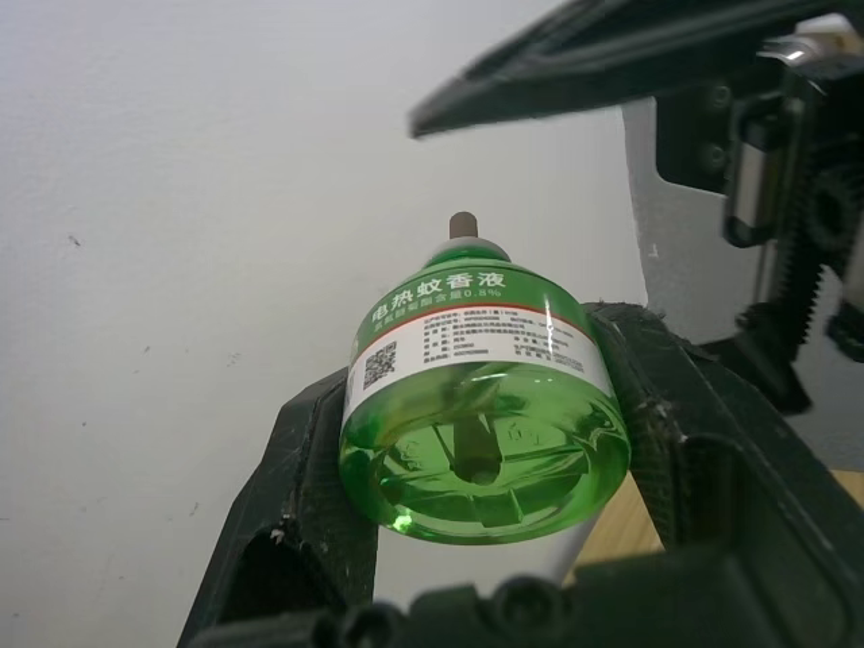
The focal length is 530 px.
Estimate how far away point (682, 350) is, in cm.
7.5
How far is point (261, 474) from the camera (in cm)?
7.1
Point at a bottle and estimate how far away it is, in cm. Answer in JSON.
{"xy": [483, 438], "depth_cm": 7.3}
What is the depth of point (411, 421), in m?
0.071
